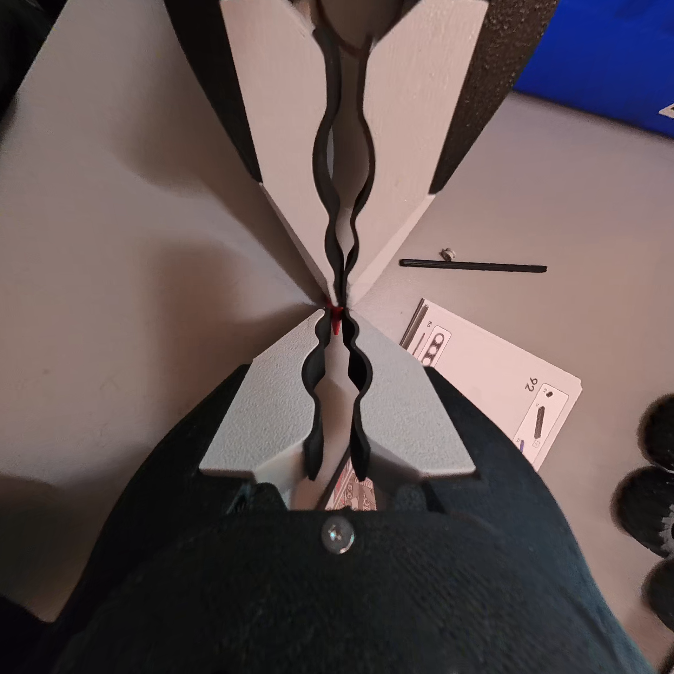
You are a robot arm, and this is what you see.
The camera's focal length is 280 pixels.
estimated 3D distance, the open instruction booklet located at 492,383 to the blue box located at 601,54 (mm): 178
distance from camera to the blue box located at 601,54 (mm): 139
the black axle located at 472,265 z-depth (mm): 176
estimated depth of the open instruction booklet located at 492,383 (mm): 187
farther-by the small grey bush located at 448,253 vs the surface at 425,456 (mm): 104
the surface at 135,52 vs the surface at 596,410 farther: surface at 596,410
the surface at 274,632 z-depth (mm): 39
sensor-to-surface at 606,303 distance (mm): 191
